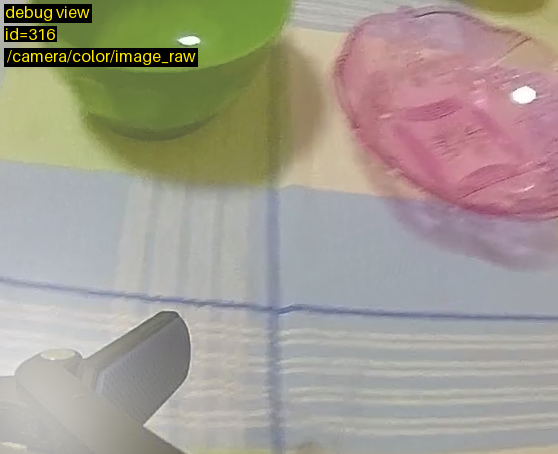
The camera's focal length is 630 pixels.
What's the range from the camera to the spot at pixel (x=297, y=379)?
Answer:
Roughly 28 centimeters.
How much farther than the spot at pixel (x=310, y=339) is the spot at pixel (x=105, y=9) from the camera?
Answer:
Approximately 7 centimeters.
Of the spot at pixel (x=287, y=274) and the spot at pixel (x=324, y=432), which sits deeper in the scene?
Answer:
The spot at pixel (x=287, y=274) sits farther back.
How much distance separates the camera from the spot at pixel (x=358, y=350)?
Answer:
29 centimeters from the camera.
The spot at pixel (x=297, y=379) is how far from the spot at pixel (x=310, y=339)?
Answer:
Around 2 centimeters, point to point.
